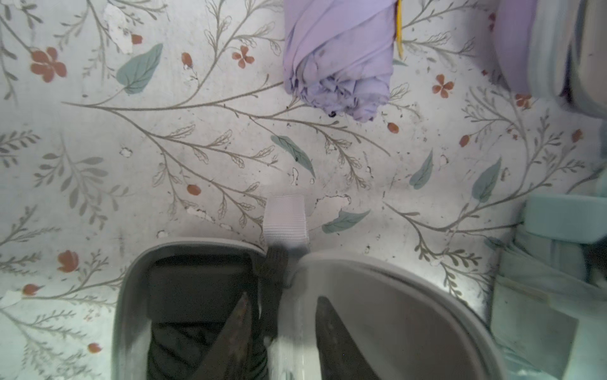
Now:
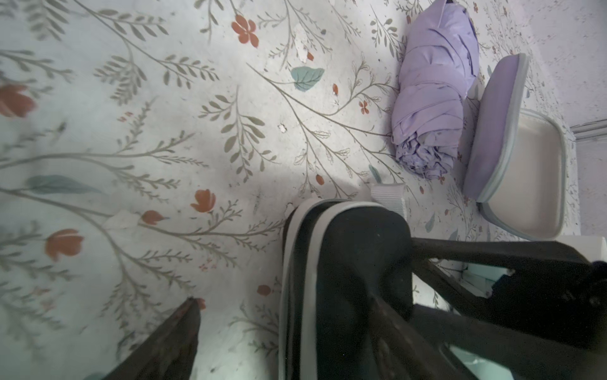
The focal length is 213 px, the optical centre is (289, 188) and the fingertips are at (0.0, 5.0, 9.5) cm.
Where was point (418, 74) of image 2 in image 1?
out of view
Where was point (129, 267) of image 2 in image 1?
[28, 331]
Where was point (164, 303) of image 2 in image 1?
[65, 352]
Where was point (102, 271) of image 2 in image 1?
[11, 338]
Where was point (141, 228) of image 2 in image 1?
[26, 300]
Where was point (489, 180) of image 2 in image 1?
[530, 58]
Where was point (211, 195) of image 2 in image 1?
[72, 254]
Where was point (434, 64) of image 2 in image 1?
out of view
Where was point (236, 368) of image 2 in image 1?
out of view
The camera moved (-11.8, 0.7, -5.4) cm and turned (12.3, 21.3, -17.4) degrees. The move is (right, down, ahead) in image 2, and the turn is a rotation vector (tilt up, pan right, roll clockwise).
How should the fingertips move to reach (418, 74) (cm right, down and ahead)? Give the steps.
Match in image 1: out of view, so can't triangulate
Estimated depth ≈ 18.7 cm
Right of the camera ≈ 11.5 cm
Down from the camera ≈ -9.4 cm
From the fingertips = (right, down, depth) - fingertips = (11.5, -9.4, 18.7) - (0.0, 5.0, 9.5) = (11.5, -14.4, 9.2) cm
Between the fingers? no
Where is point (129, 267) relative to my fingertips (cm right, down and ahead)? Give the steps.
Match in image 1: (28, 331)
Lens distortion: small
Without the rotation = (28, 331) rotated by (-12.3, -21.3, 17.4) degrees = (-741, 422)
Disparity in x = -741 - 129 = -870 px
Pixels from centre = -741 - 289 = -1030 px
Depth = (focal length × move right - pixels from centre × move ahead) / disparity = (213 × (-11.8) - (-1030) × (-5.4)) / (-870) = (-2513.4 - 5562) / (-870) = -8075.4 / (-870) = 9.3 cm
Right of the camera = (x - centre x) × depth / focal length = (129 - 289) × 9.3 / 213 = -7.0 cm
Down from the camera = (y - centre y) × depth / focal length = (267 - 188) × 9.3 / 213 = 3.4 cm
From the fingertips = (right, down, depth) - fingertips = (-7.0, 3.4, 9.3) - (0.0, 5.0, 9.5) = (-7.0, -1.6, -0.2) cm
Between the fingers? no
